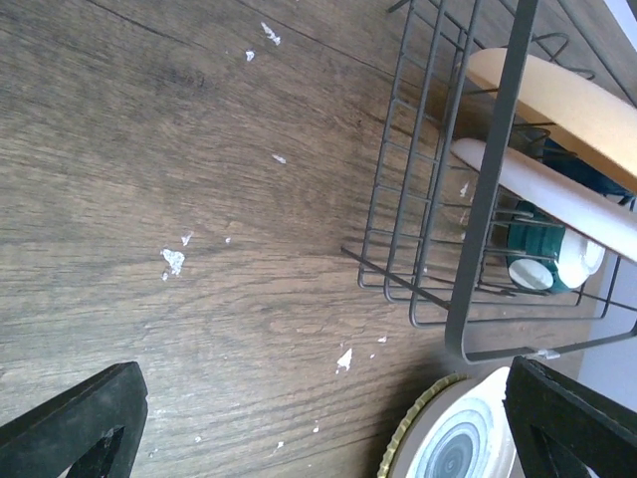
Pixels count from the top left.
Which lateral direction should the end effector move to get clear of the ribbed yellow-green plate located at <452, 378>?
left

Is 60 cm of forward travel enough to carry the fingertips beyond the point where they line up with the rack located at <405, 256>?
yes

With the ribbed yellow-green plate located at <452, 378> as the fixed target, is the rack located at <405, 256> moved down or up in the image?
down

OK, so which way does the rack located at <405, 256> need to be slid to line up with the gripper, left or right in this view?
left

